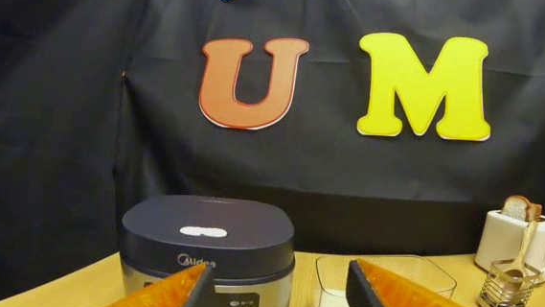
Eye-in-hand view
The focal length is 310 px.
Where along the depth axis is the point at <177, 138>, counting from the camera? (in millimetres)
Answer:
820
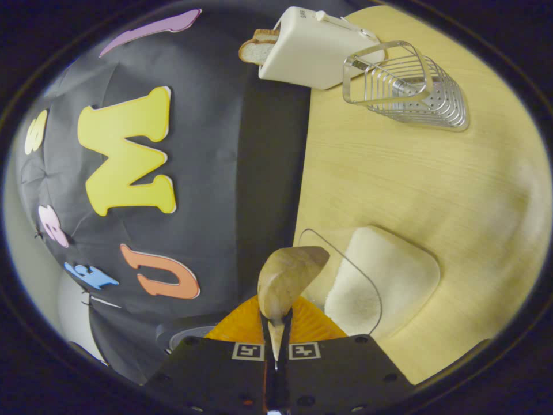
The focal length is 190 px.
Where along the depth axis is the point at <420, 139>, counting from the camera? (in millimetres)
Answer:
177
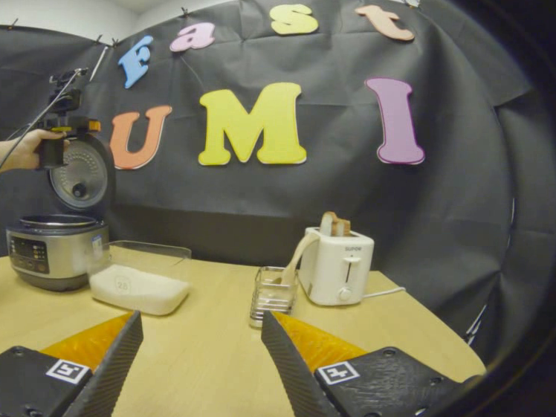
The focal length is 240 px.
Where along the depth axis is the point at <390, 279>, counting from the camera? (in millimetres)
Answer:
671
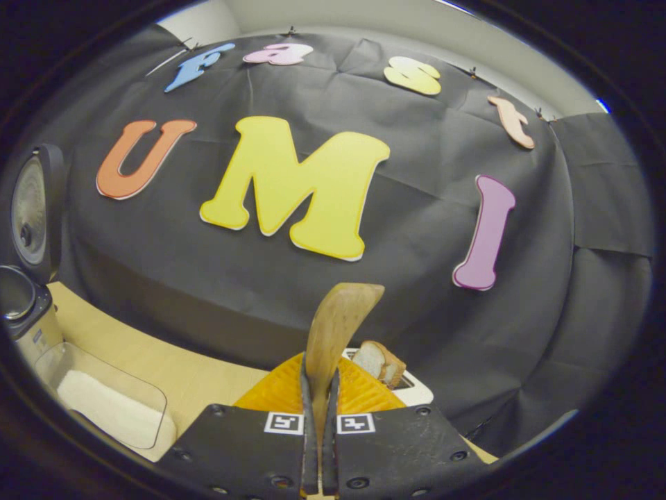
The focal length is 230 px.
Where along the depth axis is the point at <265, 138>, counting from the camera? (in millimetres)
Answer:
452
